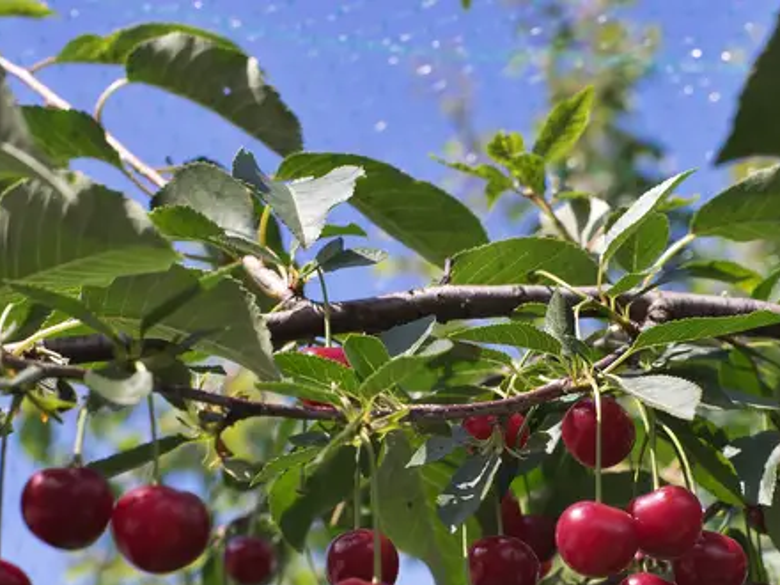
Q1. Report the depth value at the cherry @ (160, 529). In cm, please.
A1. approx. 46.0 cm

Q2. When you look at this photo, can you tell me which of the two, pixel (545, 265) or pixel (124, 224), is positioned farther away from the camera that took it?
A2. pixel (545, 265)

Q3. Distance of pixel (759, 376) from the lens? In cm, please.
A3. approx. 63.0 cm

